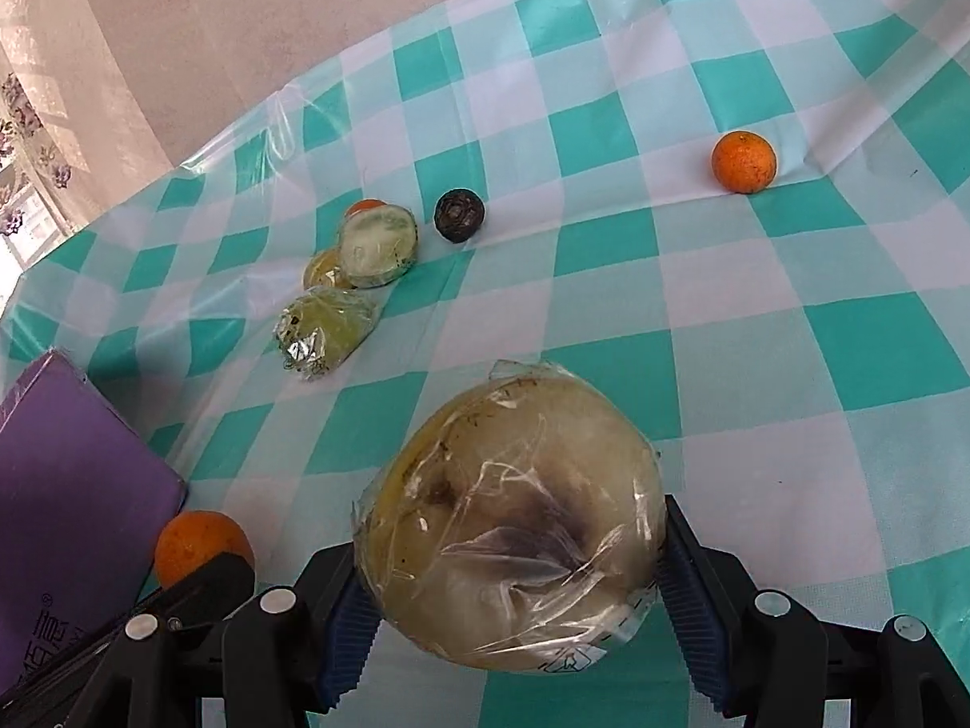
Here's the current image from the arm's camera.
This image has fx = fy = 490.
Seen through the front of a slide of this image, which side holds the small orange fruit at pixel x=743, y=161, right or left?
Right
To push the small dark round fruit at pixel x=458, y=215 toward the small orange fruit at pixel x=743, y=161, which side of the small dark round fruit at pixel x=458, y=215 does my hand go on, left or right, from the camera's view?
Left
